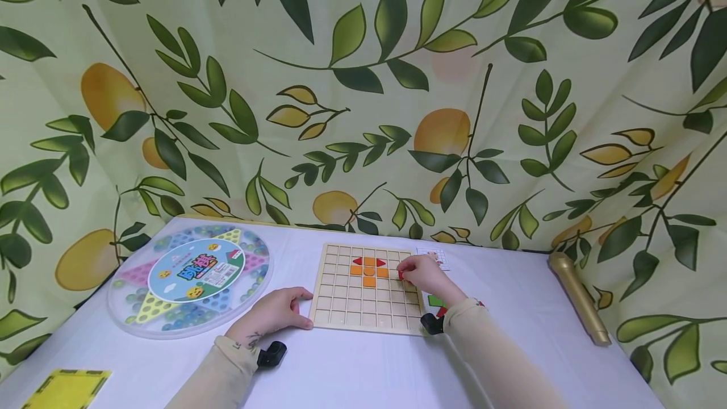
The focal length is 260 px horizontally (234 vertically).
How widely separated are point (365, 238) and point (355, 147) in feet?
0.890

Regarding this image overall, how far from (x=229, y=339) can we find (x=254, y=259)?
0.222 m

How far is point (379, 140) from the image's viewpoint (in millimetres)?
514

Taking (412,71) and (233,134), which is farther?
(233,134)

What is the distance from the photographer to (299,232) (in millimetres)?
673

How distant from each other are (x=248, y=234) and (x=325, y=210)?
0.196m

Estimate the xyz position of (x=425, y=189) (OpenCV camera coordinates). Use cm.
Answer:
(13.9, -3.9, 57.8)

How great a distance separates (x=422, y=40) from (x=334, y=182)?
33.4 centimetres

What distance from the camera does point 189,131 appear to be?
0.525 meters

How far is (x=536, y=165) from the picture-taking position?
1.750 ft

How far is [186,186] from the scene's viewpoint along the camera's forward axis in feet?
2.063

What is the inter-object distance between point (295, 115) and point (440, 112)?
0.260m

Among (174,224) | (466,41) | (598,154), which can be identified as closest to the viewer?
(466,41)

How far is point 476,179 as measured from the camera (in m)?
0.567

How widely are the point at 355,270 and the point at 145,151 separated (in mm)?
524

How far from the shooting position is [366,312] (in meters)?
0.508

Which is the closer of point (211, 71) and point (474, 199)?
point (211, 71)

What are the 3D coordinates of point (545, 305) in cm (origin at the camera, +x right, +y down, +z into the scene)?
(40.0, 24.2, 57.2)

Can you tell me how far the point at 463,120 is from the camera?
1.521 ft

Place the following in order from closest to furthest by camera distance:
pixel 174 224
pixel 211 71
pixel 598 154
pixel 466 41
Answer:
pixel 466 41 → pixel 211 71 → pixel 598 154 → pixel 174 224

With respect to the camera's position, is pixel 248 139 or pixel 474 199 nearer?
pixel 248 139

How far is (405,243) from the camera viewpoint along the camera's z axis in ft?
2.230

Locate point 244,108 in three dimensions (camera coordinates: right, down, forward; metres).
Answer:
(-0.213, -0.193, 0.476)
